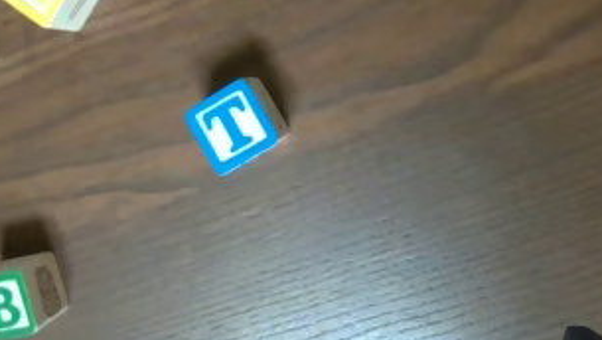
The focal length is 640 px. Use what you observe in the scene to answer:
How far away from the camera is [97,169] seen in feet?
1.00

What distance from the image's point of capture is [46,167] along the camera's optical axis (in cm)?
30.7

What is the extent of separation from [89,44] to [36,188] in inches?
2.96

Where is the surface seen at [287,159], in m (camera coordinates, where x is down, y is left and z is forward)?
(-0.005, 0.006, 0.291)

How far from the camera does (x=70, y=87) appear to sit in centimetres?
30.0

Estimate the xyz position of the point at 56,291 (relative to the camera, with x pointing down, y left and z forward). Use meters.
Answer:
(0.059, 0.118, 0.308)

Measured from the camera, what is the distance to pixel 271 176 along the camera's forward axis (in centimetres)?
29.3

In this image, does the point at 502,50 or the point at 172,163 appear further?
the point at 172,163

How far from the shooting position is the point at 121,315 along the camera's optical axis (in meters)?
0.31

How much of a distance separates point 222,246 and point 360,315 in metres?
0.07

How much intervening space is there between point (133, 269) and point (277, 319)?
73 mm

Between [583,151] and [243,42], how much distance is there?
155mm

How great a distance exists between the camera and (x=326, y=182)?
290 millimetres

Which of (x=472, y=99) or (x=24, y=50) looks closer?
(x=472, y=99)

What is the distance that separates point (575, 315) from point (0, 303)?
257 millimetres

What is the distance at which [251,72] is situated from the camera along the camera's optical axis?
28.7 centimetres

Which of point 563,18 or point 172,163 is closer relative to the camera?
point 563,18

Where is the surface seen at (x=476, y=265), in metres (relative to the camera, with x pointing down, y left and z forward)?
(0.043, -0.079, 0.287)

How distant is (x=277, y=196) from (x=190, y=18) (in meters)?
0.09

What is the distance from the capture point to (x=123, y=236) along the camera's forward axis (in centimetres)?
30.7

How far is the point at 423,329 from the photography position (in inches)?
11.60
